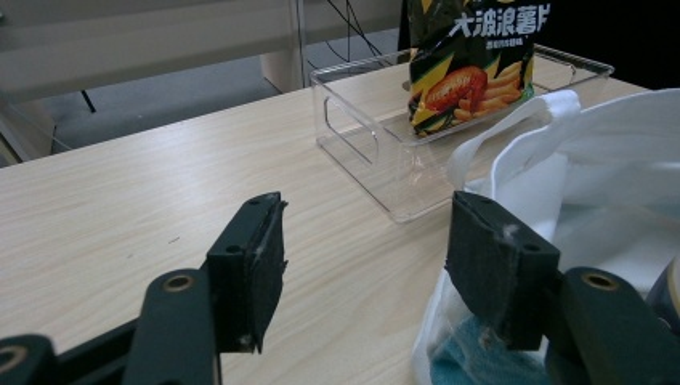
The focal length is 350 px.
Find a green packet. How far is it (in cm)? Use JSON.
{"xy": [473, 36], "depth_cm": 30.0}
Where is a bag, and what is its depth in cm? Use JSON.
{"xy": [584, 175], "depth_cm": 24.3}
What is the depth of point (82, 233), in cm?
28.8
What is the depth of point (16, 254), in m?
0.272
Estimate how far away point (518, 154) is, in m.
0.169
